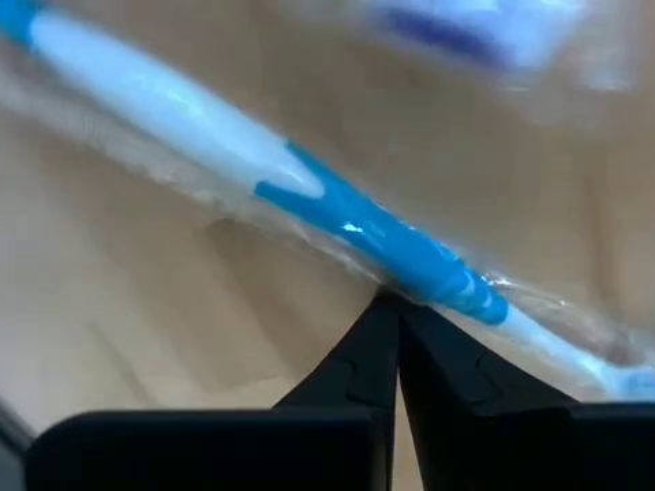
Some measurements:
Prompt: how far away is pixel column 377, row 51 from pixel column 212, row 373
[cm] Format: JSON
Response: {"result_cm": 10.4}

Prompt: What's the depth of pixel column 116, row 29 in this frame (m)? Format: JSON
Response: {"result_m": 0.094}

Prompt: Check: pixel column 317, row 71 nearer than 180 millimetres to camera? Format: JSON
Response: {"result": true}

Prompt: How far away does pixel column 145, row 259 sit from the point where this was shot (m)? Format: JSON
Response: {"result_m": 0.123}

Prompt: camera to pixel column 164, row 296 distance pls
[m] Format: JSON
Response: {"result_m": 0.129}

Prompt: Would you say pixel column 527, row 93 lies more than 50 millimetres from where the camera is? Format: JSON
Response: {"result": true}

